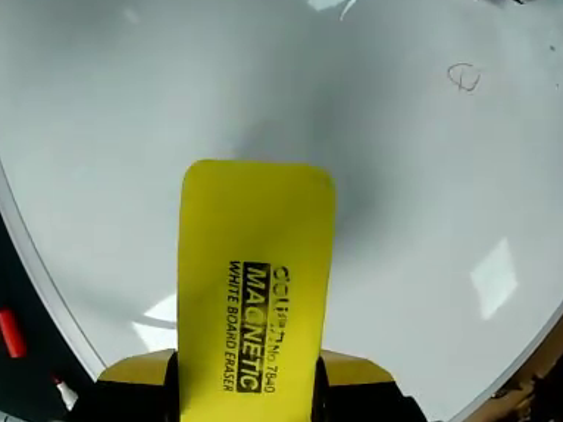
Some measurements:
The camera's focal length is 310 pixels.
- How far away does the surface at <256, 365> sit from the point where this was shot?
- 8.3cm
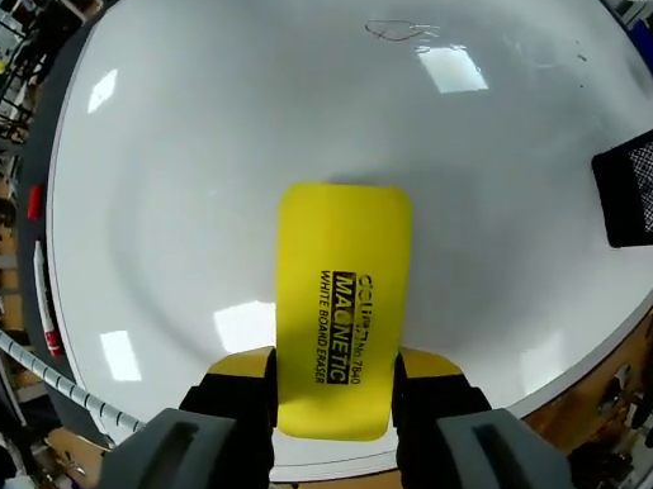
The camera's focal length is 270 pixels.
- How far away does the surface at <209, 276> sit from the point where this was shot?
- 13.7cm
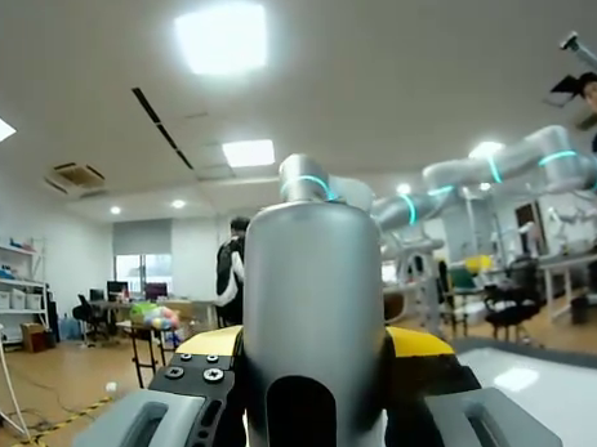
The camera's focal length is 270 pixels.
- How far away does the surface at <315, 293> sit from the point where this was shot?
- 8.0cm
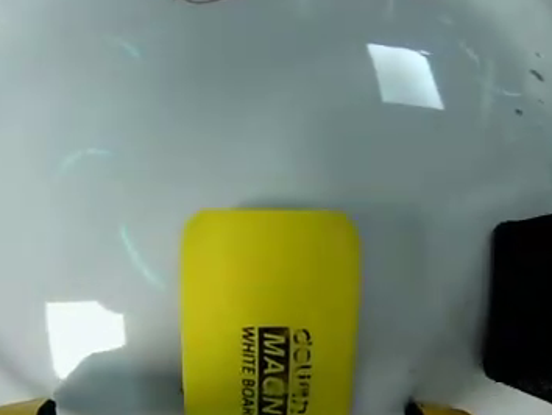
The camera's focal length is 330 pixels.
- How far away does the surface at <317, 339> sit from the point where this was shot?
- 8.2cm
